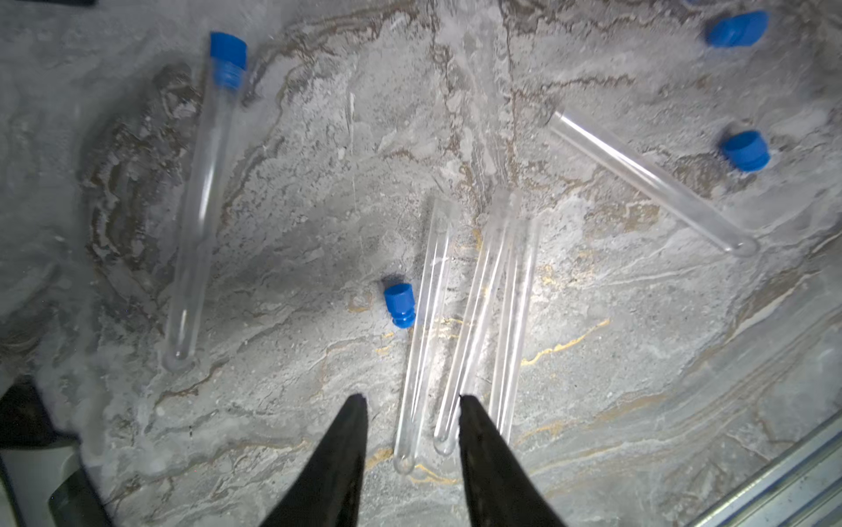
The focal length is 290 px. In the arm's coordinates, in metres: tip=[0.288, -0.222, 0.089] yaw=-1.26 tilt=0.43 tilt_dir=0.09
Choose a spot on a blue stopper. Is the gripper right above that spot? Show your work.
Blue stopper: pixel (399, 293)
Going straight down, the gripper lands at: (402, 333)
Offset right in the image: about -0.002 m
Offset up in the image: about 0.025 m
Image right, in the arm's axes = (cos(yaw), sin(yaw)) = (cos(-1.26), sin(-1.26)) = (0.306, -0.952)
Image up, in the arm's axes = (-sin(yaw), cos(yaw)) = (0.952, 0.306)
Move = offset right * image right + offset up * image up = -0.002 * (0.306, -0.952) + 0.025 * (0.952, 0.306) = (0.023, 0.010) m
Goal = tip + move = (0.288, -0.222) + (0.023, 0.010) = (0.311, -0.212) m
Length of the move = sqrt(0.023^2 + 0.010^2) = 0.025 m
Lined up (within 0.02 m)? 0.025 >= 0.02, so no
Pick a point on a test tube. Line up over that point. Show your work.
Test tube: pixel (568, 121)
Going straight down, the gripper lands at: (402, 333)
Offset right in the image: about 0.097 m
Offset up in the image: about 0.116 m
Image right, in the arm's axes = (cos(yaw), sin(yaw)) = (cos(-1.26), sin(-1.26)) = (0.306, -0.952)
Image up, in the arm's axes = (-sin(yaw), cos(yaw)) = (0.952, 0.306)
Move = offset right * image right + offset up * image up = 0.097 * (0.306, -0.952) + 0.116 * (0.952, 0.306) = (0.140, -0.057) m
Goal = tip + move = (0.288, -0.222) + (0.140, -0.057) = (0.428, -0.279) m
Length of the move = sqrt(0.140^2 + (-0.057)^2) = 0.151 m
Lined up to begin with (within 0.02 m)? 0.151 >= 0.02, so no
